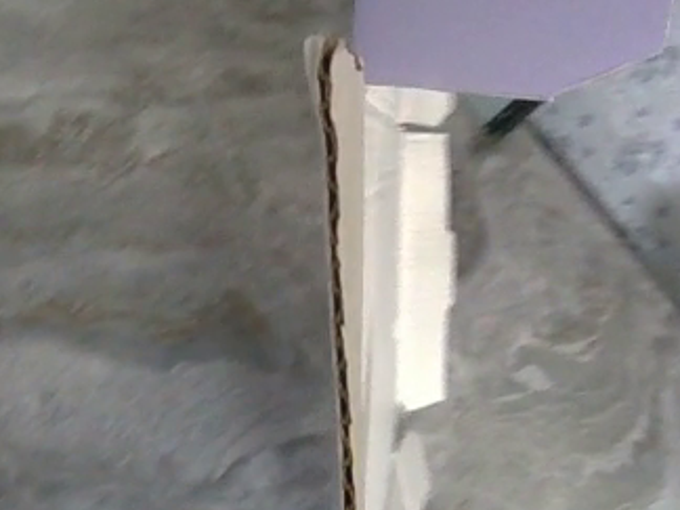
### Where along the depth axis is the surface at (485, 383), counting from the camera in mm?
531

### Depth of the surface at (597, 198) from the viewer in mm?
823

### Estimate the distance between the camera and the surface at (580, 154). Use mm.
815

### distance from camera to the surface at (242, 213) in mm?
484

### Give me the range from the camera to the surface at (544, 210). Use mm.
691

